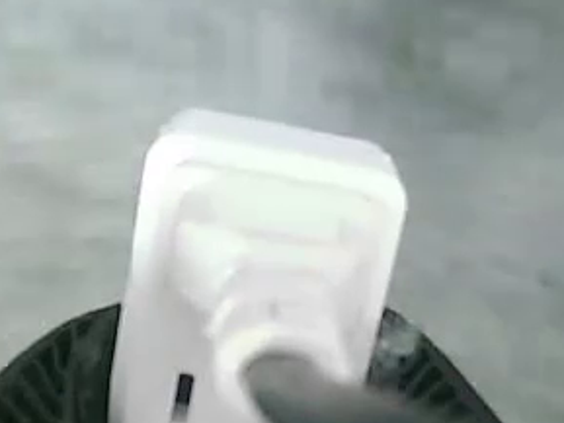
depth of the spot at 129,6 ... 6.7 inches
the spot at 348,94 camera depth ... 7.1 inches
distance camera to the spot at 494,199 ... 7.5 inches
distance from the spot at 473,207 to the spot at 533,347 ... 1.5 inches
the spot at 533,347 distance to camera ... 8.1 inches
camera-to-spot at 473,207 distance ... 7.5 inches
